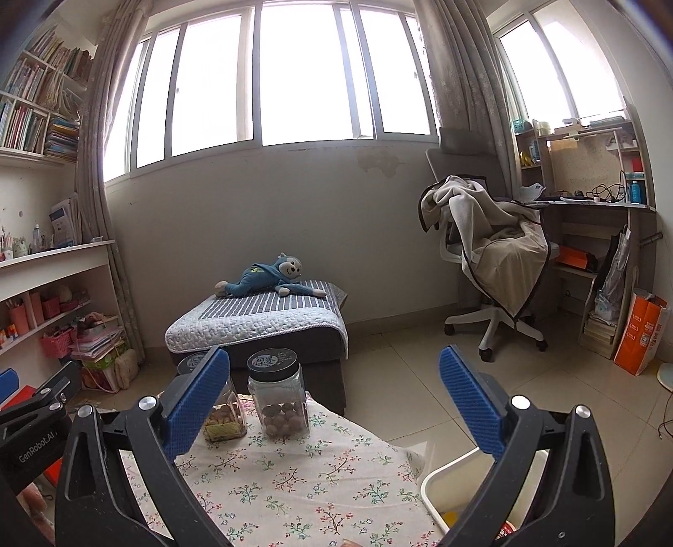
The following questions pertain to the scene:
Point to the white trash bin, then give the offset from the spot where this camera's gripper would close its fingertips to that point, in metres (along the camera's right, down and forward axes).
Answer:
[446, 484], offset (0.178, 0.304, 0.163)

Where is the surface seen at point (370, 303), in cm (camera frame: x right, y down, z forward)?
(18.1, 15.0, 137.9)

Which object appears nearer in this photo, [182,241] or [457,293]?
[182,241]

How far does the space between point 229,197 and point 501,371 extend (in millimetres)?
1455

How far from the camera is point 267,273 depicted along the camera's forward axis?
997 millimetres

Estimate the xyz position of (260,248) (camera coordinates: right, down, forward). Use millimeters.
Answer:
(-370, -131, 1223)

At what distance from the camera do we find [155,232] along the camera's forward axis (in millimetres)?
1100

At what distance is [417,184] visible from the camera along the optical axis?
1.305 metres

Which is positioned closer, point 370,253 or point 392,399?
point 392,399

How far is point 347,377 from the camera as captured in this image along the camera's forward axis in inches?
40.48

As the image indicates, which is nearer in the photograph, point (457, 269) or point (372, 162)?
point (372, 162)

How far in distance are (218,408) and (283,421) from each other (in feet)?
0.400

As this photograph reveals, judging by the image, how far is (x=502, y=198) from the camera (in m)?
1.099

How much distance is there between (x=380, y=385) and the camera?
3.101ft

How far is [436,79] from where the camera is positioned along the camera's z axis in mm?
1137

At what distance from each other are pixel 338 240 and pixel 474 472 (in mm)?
1131

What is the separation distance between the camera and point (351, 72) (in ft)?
3.847

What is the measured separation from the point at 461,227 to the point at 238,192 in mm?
1005
